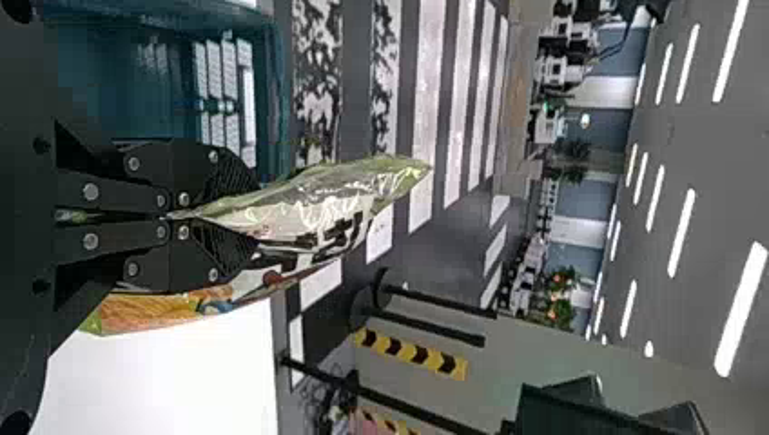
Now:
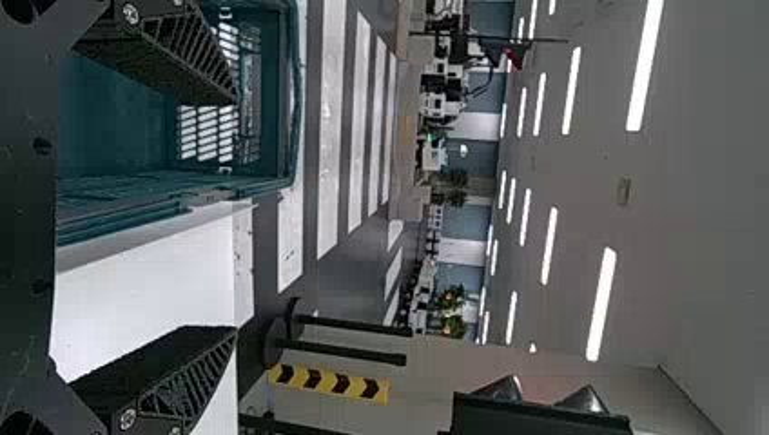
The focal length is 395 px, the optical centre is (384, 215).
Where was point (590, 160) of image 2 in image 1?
[746, 133]
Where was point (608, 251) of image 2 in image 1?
[756, 247]
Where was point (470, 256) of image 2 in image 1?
[588, 237]
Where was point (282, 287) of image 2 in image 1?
[370, 258]
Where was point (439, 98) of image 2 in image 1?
[559, 63]
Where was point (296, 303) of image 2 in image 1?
[385, 274]
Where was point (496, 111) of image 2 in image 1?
[632, 73]
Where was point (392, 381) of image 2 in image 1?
[471, 360]
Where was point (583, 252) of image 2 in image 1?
[722, 246]
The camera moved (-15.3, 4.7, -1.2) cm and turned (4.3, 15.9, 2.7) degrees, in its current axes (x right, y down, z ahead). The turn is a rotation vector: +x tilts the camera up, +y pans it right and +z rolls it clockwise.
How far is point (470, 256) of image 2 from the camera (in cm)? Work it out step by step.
Match in image 1: (588, 237)
Lens distortion: small
With the camera's turn undone = (588, 237) rotated by (-4.3, -15.9, -2.7) degrees = (466, 257)
Parallax in x = 466 - 470 = -4 px, too small to triangulate
Depth ≈ 1300.6 cm
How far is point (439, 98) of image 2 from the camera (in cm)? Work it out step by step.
Match in image 1: (559, 63)
Lens distortion: small
With the camera's turn undone = (559, 63) rotated by (-4.3, -15.9, -2.7) degrees = (431, 101)
Parallax in x = 431 - 439 = -8 px, too small to triangulate
Depth ≈ 881.2 cm
